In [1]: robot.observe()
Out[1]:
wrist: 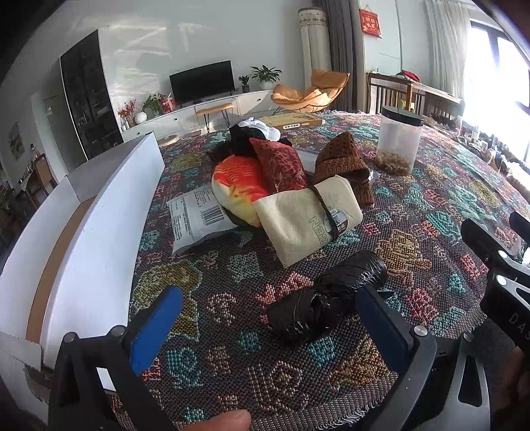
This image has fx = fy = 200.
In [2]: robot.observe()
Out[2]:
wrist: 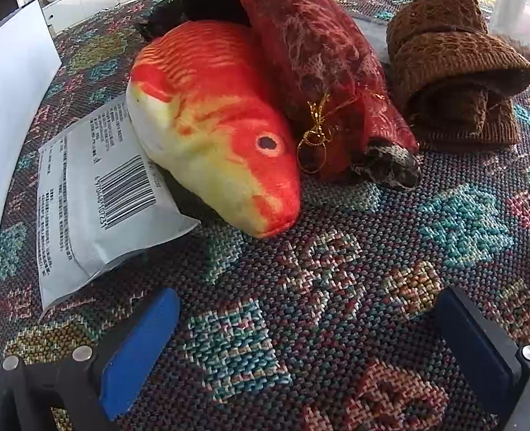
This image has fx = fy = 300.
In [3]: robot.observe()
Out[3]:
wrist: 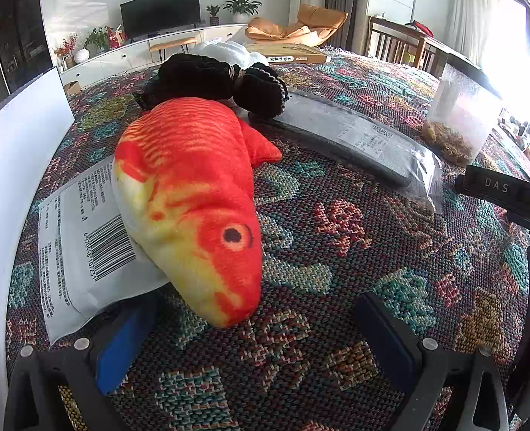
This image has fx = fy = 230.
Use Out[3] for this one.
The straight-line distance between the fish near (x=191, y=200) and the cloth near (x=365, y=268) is 0.10 metres.
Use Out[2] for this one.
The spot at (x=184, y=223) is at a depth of 0.12 metres.
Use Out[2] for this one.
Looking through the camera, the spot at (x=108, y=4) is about 1.93 metres away.
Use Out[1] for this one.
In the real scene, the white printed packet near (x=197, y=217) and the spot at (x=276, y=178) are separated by 0.11 metres, point to point.
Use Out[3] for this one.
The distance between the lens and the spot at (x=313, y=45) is 1.56 metres.
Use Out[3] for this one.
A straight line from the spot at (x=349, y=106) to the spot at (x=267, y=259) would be 0.24 metres long.
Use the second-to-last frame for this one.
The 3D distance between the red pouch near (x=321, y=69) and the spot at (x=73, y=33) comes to 0.49 metres.
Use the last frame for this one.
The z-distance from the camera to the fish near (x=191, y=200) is 0.10 metres.
